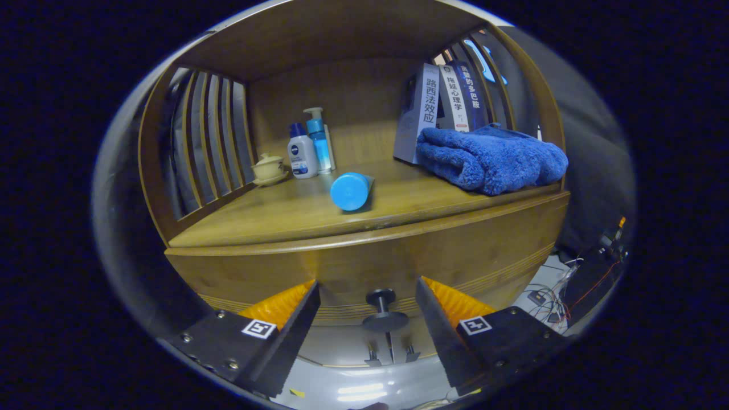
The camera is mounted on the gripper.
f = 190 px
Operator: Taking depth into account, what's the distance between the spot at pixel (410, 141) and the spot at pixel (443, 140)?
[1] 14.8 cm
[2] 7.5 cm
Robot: 1
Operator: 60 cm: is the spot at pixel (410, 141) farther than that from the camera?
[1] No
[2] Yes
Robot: 1
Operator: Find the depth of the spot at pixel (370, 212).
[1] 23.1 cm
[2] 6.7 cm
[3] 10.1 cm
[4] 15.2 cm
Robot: 4
